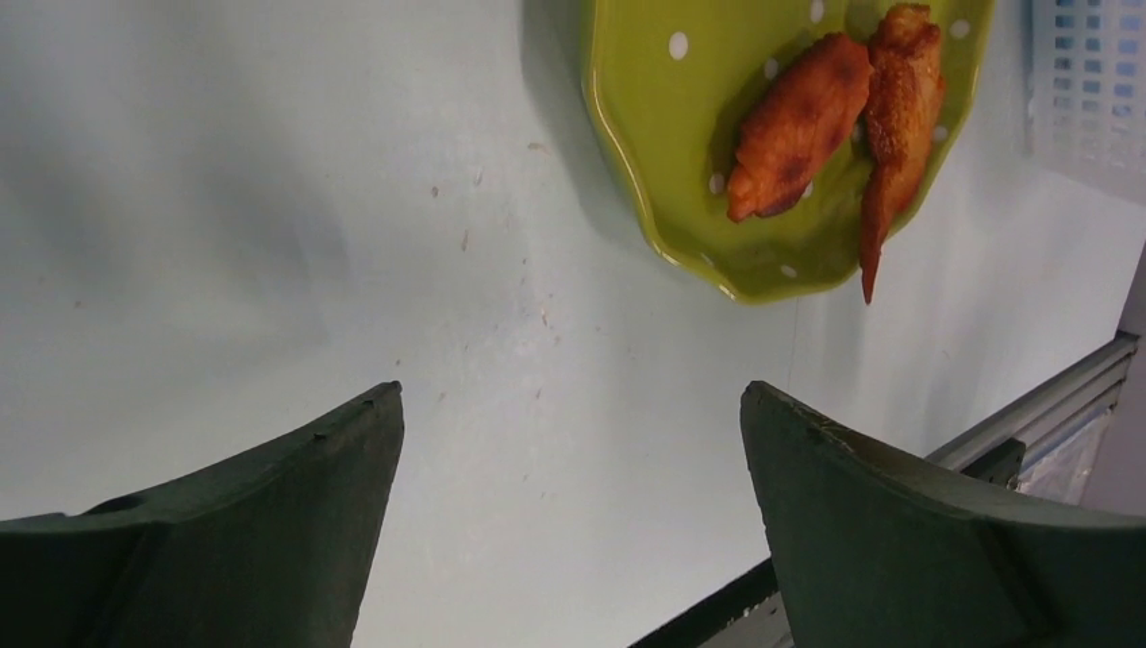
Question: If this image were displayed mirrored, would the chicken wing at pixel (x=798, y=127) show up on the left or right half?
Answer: left

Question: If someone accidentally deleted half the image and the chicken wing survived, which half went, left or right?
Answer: left

